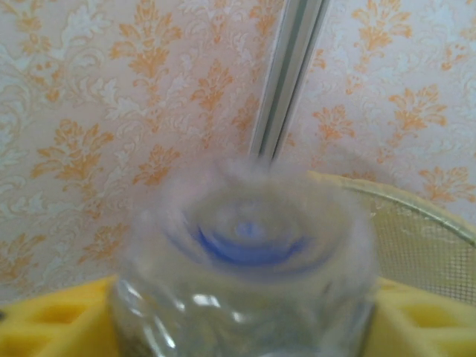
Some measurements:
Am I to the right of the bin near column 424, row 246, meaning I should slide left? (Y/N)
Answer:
N
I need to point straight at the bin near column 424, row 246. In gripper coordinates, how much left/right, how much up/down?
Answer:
Shift 137 millimeters right and 66 millimeters down.
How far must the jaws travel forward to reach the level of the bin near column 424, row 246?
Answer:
I'd say 104 millimeters.
